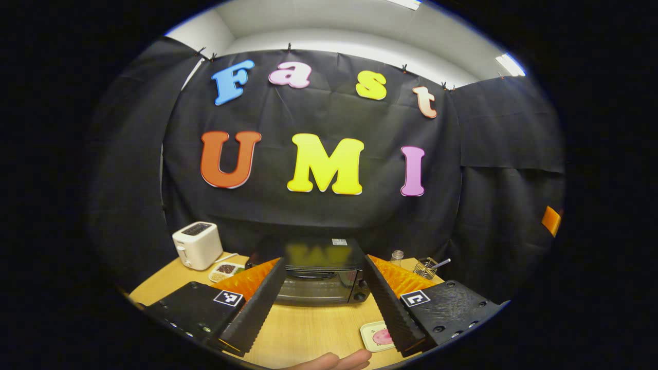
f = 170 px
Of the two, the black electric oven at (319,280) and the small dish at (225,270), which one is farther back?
The small dish, it's more distant.
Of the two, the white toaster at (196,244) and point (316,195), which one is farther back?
Point (316,195), it's more distant.
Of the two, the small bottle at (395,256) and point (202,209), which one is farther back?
Point (202,209), it's more distant.
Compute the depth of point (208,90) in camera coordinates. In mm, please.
I'd say 555 millimetres.
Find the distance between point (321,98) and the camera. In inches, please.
Depth: 27.0 inches.
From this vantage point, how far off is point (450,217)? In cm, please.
About 78.9 centimetres.
